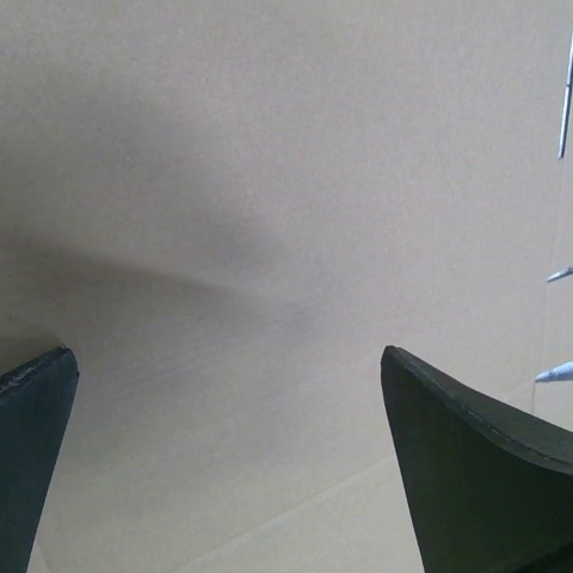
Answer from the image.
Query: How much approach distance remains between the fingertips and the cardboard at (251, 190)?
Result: 4.9 centimetres
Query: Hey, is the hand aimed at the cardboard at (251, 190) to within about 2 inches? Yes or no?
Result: yes
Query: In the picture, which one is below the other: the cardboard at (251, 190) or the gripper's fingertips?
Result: the gripper's fingertips
